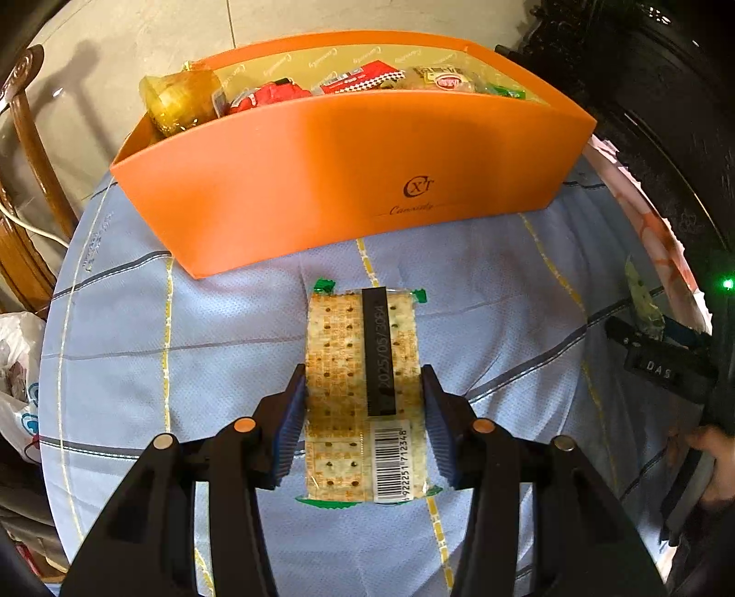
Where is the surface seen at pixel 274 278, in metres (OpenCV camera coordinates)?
(-0.060, -0.016, 0.183)

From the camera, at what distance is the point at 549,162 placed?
156 mm

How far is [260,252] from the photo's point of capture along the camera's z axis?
0.583 feet

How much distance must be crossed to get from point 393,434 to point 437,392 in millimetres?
23

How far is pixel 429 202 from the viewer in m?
0.178

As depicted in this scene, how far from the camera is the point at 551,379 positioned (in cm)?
15.8

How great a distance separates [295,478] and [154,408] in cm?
10.5

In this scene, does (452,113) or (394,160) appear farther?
(394,160)

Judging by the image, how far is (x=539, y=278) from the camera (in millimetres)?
191

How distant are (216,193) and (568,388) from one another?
0.248m

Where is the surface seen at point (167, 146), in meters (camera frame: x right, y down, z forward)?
(-0.084, -0.067, 0.086)

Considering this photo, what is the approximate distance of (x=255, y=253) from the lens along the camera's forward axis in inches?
6.97

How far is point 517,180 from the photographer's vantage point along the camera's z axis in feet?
0.561

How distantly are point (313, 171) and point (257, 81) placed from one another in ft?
0.697

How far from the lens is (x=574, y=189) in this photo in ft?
0.775

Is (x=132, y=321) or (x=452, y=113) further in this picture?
(x=132, y=321)

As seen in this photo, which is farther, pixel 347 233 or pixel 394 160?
pixel 347 233

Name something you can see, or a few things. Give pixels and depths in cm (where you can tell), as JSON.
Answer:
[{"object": "orange box", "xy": [349, 175], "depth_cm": 13.9}, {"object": "pouch", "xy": [643, 299]}, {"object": "wooden chair", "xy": [28, 152]}, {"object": "blue striped cloth", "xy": [184, 322], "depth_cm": 16.7}, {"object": "plastic bag", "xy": [19, 368]}]
